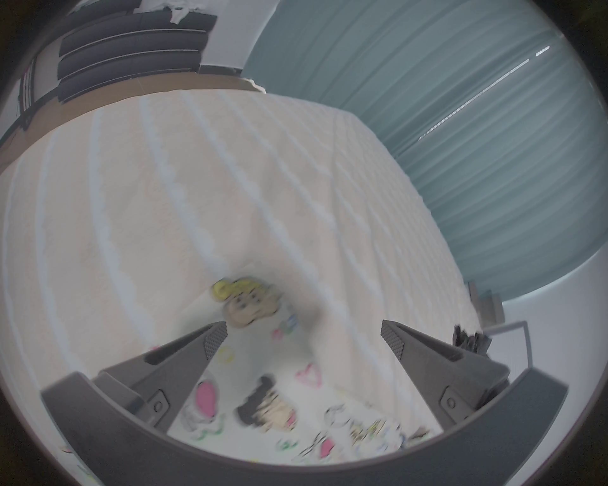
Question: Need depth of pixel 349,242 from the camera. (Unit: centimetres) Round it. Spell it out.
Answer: Twenty-four centimetres

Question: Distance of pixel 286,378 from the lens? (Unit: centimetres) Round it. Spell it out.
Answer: Eleven centimetres

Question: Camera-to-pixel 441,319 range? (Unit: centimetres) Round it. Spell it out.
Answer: Thirty-six centimetres

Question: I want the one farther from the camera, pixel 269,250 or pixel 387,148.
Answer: Pixel 387,148

